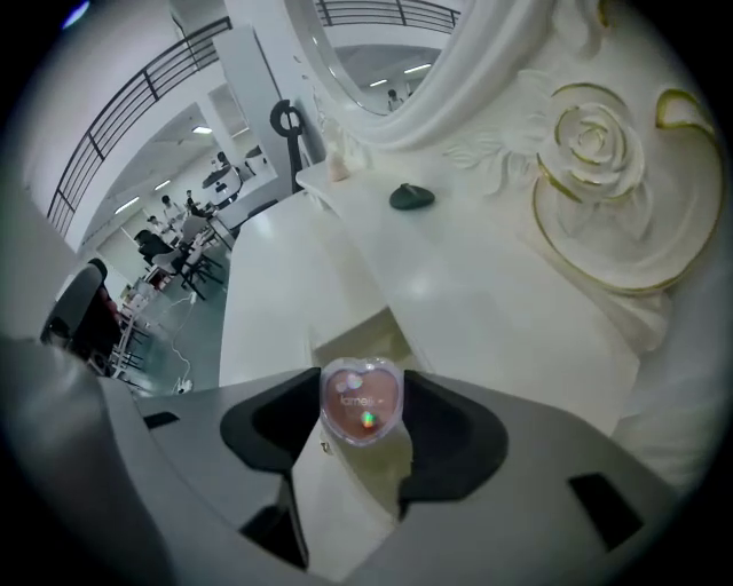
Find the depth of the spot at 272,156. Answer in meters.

0.947 meters

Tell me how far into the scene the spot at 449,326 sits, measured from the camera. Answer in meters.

0.104 meters

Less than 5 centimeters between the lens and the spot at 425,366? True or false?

false

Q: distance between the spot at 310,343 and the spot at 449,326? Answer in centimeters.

18.1 centimeters

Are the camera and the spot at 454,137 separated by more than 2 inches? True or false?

true

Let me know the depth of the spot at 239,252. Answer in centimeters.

44.5 centimeters

